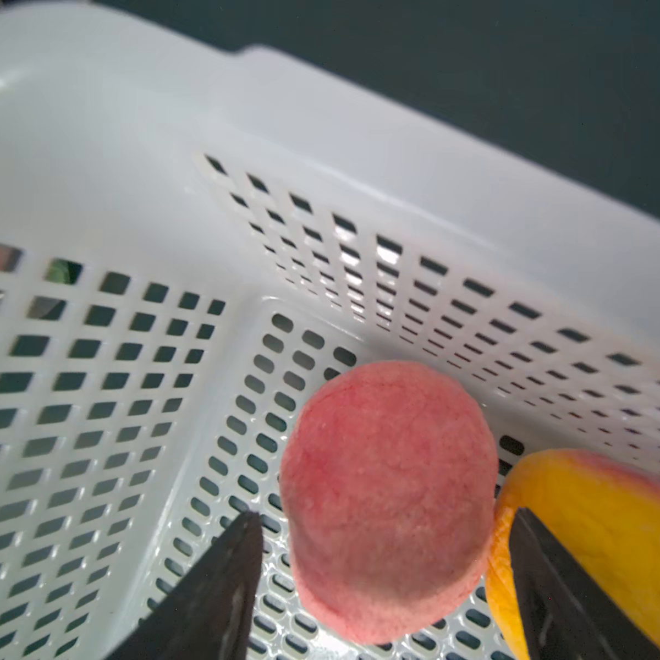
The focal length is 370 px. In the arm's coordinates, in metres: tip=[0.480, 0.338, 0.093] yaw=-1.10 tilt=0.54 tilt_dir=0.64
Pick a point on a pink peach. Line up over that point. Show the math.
Pink peach: pixel (388, 502)
Where the gripper would land: (381, 534)
Gap right in the image ≈ 0.002 m
Gap up in the image ≈ 0.010 m
Image right, in the arm's axes = (cos(yaw), sin(yaw)) = (cos(-1.10), sin(-1.10)) = (0.454, -0.891)
Image up, in the arm's axes = (-sin(yaw), cos(yaw)) = (0.891, 0.454)
Move = gap right × image right + gap up × image up = 0.002 × (0.454, -0.891) + 0.010 × (0.891, 0.454) = (0.010, 0.003) m
New position = tip + move = (0.480, 0.338) + (0.010, 0.003) = (0.490, 0.341) m
Length of the move = √(0.010² + 0.003²) = 0.010 m
Lined up before moving (within 0.02 m)? 0.010 < 0.02, so yes
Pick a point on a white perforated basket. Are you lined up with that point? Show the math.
White perforated basket: pixel (67, 143)
Where the gripper would land: (381, 534)
Gap right in the image ≈ -0.069 m
Gap up in the image ≈ 0.085 m
Image right, in the arm's axes = (cos(yaw), sin(yaw)) = (cos(-1.10), sin(-1.10)) = (0.454, -0.891)
Image up, in the arm's axes = (-sin(yaw), cos(yaw)) = (0.891, 0.454)
Move = gap right × image right + gap up × image up = -0.069 × (0.454, -0.891) + 0.085 × (0.891, 0.454) = (0.044, 0.100) m
New position = tip + move = (0.480, 0.338) + (0.044, 0.100) = (0.524, 0.438) m
Length of the move = √(0.044² + 0.100²) = 0.109 m
Lined up (within 0.02 m)? 0.109 ≥ 0.02, so no
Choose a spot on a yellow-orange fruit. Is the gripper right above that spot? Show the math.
Yellow-orange fruit: pixel (639, 543)
Where the gripper would land: (381, 534)
Gap right in the image ≈ 0.062 m
Gap up in the image ≈ 0.002 m
Image right, in the arm's axes = (cos(yaw), sin(yaw)) = (cos(-1.10), sin(-1.10)) = (0.454, -0.891)
Image up, in the arm's axes = (-sin(yaw), cos(yaw)) = (0.891, 0.454)
Move = gap right × image right + gap up × image up = 0.062 × (0.454, -0.891) + 0.002 × (0.891, 0.454) = (0.030, -0.054) m
New position = tip + move = (0.480, 0.338) + (0.030, -0.054) = (0.510, 0.284) m
Length of the move = √(0.030² + (-0.054)²) = 0.062 m
Lined up (within 0.02 m)? 0.062 ≥ 0.02, so no
